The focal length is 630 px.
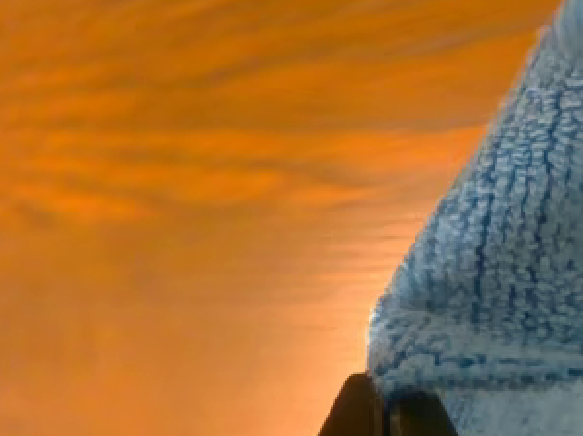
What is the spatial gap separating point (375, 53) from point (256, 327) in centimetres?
12.2

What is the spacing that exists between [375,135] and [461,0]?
5.2 cm

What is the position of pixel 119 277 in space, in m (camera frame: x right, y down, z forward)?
(-0.077, 0.027, 0.304)

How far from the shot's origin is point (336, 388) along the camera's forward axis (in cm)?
24.8

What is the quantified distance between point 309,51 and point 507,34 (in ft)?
0.230

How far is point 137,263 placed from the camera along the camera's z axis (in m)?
0.295

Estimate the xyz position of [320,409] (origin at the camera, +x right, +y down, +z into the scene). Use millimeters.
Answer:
(12, 76, 255)

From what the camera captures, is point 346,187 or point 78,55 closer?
point 346,187

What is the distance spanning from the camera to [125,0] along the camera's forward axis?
261 mm

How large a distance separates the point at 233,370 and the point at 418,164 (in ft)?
0.418

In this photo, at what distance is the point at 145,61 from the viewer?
263mm

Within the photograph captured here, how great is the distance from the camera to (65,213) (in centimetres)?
31.4

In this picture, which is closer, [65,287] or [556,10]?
[556,10]

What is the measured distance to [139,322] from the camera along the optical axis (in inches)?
11.93

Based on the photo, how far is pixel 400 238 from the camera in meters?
0.216

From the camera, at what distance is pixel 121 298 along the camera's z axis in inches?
12.06

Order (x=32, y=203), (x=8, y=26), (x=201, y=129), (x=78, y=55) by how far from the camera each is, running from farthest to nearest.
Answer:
1. (x=32, y=203)
2. (x=8, y=26)
3. (x=78, y=55)
4. (x=201, y=129)

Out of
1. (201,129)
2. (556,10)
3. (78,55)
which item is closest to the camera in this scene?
(556,10)

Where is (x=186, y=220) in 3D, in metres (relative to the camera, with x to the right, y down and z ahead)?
(-0.042, 0.001, 0.271)

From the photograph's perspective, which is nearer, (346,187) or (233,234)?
(346,187)

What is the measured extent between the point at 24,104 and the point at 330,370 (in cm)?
19.0

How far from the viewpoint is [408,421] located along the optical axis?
0.247 feet

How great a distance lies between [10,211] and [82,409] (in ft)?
0.353
